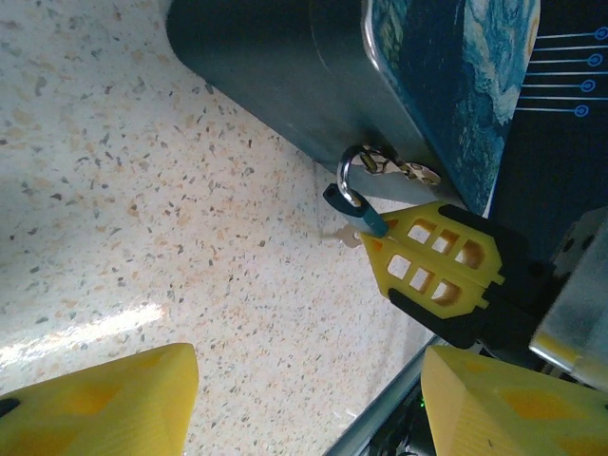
Is it a move to the right to line the TCP up with the padlock at x=343, y=199? Answer: Yes
wrist view, how much up or down to line the jaws with the padlock at x=343, y=199 in metres? Leave out the unit. Positive means down. Answer: -0.013
If the gripper moves 0.2 metres in the direction it points, is it still short of the padlock at x=343, y=199, or not? Answer: No
